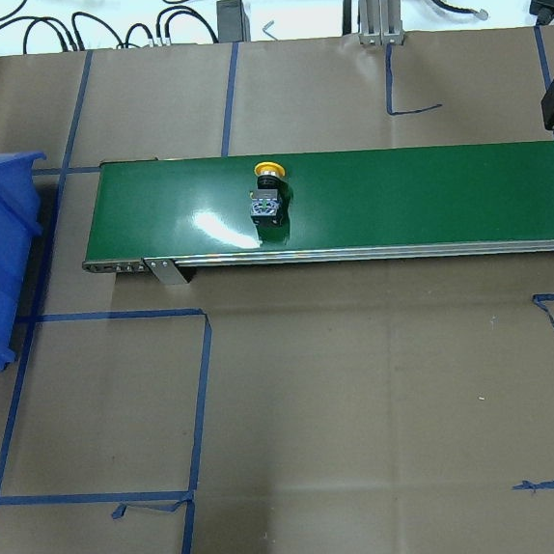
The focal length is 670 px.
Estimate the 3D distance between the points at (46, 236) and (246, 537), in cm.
51.7
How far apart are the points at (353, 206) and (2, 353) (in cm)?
48.5
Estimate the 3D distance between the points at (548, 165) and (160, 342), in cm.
55.5
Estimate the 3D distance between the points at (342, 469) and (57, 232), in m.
0.535
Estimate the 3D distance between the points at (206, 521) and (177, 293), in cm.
30.4
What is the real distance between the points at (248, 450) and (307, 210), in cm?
31.1
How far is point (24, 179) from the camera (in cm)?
92.4
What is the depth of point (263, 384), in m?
0.850
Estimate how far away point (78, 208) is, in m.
0.978
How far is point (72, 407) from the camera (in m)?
0.851
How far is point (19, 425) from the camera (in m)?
0.844
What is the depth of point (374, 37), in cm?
104.9
